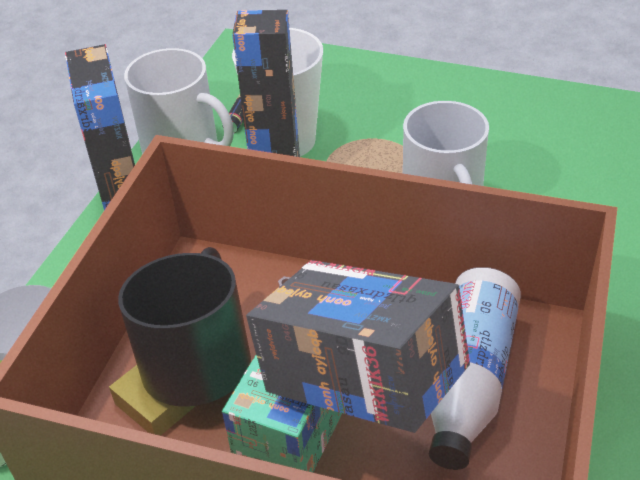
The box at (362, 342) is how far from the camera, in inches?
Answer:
Roughly 22.5 inches.
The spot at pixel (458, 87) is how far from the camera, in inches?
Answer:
Roughly 41.7 inches.
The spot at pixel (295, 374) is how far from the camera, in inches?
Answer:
Roughly 24.6 inches.
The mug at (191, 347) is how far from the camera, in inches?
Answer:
Roughly 26.8 inches.
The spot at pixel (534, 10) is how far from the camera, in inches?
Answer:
Roughly 113.8 inches.
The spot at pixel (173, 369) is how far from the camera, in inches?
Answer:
Roughly 27.2 inches.
